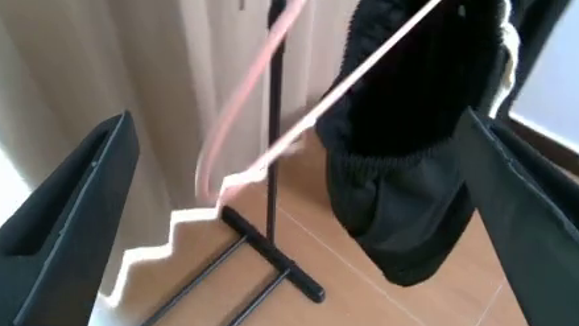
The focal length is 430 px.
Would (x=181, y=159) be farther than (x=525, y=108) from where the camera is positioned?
No

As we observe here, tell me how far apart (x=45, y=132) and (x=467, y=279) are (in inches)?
45.14

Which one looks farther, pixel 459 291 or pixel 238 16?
pixel 459 291

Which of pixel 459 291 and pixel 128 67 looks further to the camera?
pixel 459 291

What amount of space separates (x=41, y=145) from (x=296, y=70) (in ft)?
2.067

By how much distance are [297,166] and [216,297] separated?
1.752ft

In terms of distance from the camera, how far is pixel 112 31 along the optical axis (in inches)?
28.04

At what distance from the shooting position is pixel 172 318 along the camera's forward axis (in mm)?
1141

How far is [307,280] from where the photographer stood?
47.76 inches

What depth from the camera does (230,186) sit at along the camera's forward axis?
1345 mm

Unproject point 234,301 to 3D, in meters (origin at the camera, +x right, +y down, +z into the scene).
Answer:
(-0.154, 0.379, 1.182)

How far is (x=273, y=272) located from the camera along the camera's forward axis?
124.3 cm

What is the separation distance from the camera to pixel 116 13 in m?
0.699

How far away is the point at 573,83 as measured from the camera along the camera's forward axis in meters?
1.333

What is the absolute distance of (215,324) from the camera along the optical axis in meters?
1.140

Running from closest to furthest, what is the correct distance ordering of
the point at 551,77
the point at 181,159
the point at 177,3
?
1. the point at 177,3
2. the point at 181,159
3. the point at 551,77

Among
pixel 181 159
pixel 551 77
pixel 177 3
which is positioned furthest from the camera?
pixel 551 77

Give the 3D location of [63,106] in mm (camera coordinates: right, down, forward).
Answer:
(-410, -103, 749)

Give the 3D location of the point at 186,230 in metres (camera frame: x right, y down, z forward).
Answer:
(-0.319, 0.206, 1.315)

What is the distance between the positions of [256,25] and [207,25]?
0.411 feet

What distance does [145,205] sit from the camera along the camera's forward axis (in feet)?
3.548

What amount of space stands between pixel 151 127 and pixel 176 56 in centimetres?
18.3

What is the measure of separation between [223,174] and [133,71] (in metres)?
0.515
